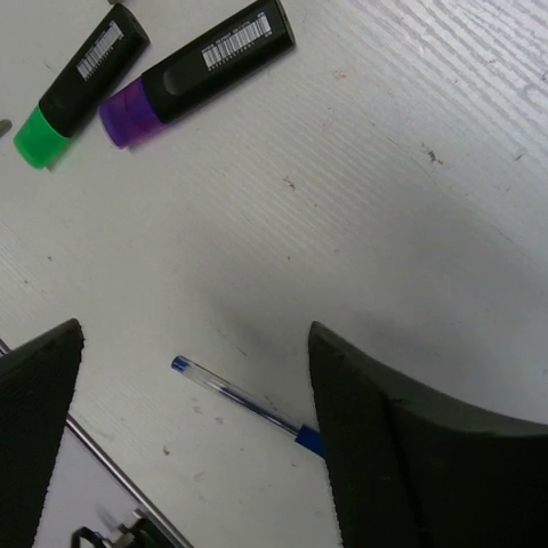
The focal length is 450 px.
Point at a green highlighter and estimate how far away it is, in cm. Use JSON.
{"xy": [117, 42], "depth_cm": 22.5}
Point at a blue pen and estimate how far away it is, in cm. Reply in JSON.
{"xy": [307, 436], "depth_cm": 24.6}
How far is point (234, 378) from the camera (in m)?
0.265
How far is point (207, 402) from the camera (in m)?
0.280
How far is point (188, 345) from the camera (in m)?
0.273
